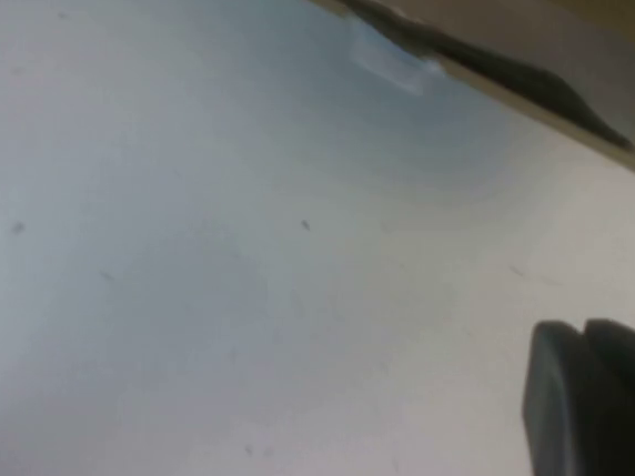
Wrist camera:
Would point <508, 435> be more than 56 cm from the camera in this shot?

No.

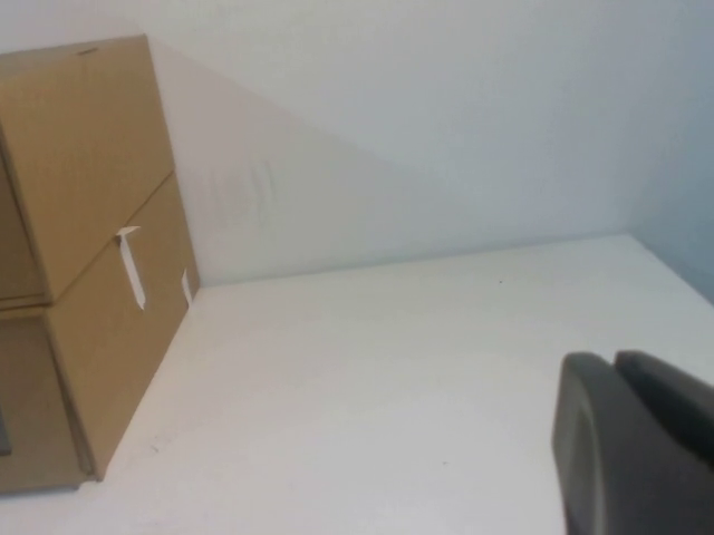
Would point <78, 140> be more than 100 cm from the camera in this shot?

No.

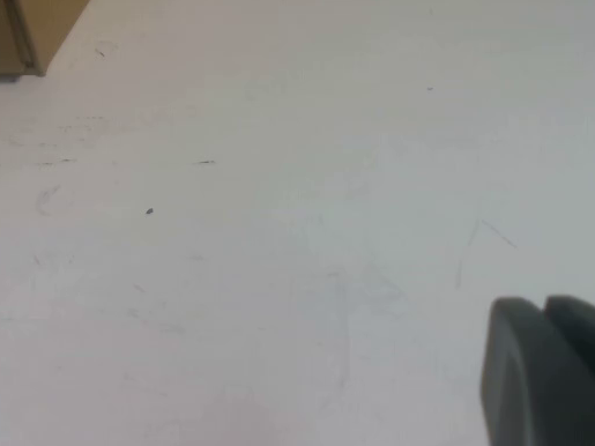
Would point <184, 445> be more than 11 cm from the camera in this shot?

Yes.

